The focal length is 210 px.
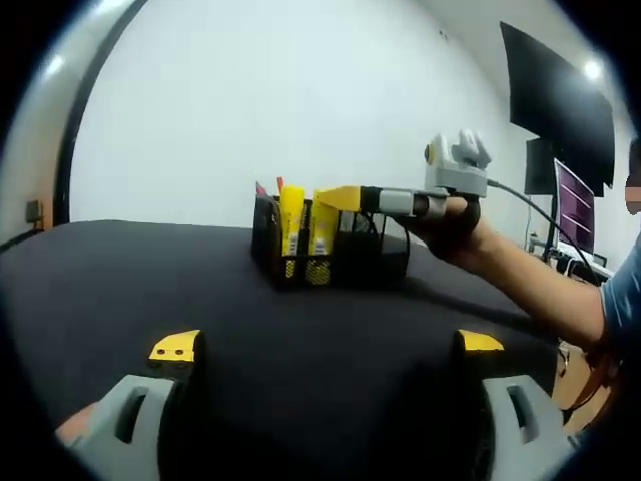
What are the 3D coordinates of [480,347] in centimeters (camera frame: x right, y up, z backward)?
(8.1, -5.5, -7.8)

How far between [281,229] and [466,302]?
0.26 metres

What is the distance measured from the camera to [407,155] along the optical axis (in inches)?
32.29

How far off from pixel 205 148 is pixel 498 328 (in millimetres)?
716

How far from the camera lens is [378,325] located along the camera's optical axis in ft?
0.58

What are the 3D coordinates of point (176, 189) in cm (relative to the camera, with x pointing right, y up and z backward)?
(-41.5, 14.5, -47.7)

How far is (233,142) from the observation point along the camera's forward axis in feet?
1.71

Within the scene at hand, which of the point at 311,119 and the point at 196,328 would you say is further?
the point at 311,119

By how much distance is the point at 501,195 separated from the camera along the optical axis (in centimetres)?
133.7

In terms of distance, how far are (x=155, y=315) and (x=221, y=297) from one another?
7.1 centimetres

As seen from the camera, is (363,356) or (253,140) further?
(253,140)

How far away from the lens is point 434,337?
0.523 feet

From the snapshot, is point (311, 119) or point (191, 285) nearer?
point (191, 285)

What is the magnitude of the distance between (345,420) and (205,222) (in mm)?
601

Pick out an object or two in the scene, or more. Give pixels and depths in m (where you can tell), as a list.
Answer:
- black mesh holder (351, 252)
- black table (149, 280): 0.173 m

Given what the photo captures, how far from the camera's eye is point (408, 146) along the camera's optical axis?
812 millimetres

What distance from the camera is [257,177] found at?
58.2 centimetres

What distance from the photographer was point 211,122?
0.47m
